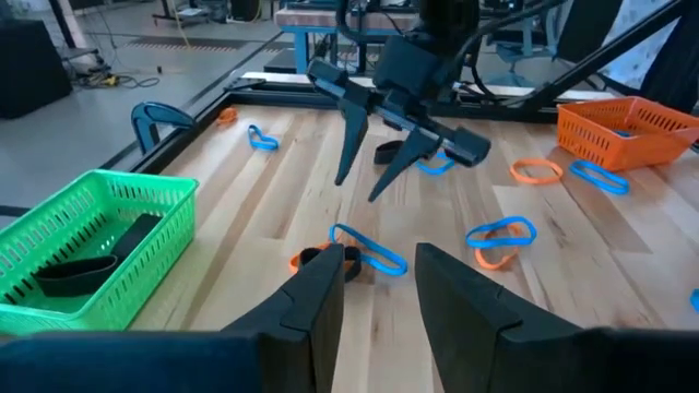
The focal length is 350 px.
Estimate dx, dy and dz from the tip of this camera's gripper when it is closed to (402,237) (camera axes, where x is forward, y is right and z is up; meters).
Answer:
(0.241, 0.040, -0.018)

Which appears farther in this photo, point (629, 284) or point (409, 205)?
point (409, 205)

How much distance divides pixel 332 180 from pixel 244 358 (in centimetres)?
39.7

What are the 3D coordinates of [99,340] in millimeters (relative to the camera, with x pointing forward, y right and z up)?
(34, -25, -14)

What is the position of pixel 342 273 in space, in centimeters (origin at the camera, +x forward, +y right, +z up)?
(8.8, -0.2, -1.8)

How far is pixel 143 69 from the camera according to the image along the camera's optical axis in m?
3.603

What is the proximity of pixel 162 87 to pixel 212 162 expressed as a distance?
3.312 meters

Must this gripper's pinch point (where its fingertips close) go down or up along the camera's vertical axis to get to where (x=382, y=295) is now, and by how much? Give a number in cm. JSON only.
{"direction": "down", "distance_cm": 6.0}

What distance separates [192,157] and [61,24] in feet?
14.209

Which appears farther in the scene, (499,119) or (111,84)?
(111,84)

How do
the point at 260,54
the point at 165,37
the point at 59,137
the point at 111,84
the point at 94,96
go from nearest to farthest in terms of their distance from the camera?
the point at 59,137 < the point at 94,96 < the point at 111,84 < the point at 260,54 < the point at 165,37

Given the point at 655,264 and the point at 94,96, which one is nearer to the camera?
the point at 655,264

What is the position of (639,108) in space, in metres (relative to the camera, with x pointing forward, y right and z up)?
(0.521, 0.429, 0.135)

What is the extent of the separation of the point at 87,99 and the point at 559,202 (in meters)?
3.643

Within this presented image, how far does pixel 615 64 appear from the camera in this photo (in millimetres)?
3010

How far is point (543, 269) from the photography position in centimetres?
31.7

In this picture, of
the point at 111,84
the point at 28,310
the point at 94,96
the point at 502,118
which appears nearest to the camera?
the point at 28,310

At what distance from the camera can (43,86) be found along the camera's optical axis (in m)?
2.787

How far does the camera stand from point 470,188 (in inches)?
16.60

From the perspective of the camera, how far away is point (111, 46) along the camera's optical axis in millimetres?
4150

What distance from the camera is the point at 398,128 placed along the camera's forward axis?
0.342 metres

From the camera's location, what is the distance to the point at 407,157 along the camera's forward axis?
0.320m

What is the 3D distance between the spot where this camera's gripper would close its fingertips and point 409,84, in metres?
0.208

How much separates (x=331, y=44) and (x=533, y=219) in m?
2.461

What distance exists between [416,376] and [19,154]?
9.530ft

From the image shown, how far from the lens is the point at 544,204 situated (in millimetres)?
397

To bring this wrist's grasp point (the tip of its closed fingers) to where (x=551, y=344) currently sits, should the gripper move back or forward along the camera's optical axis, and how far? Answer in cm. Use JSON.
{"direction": "back", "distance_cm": 6.3}
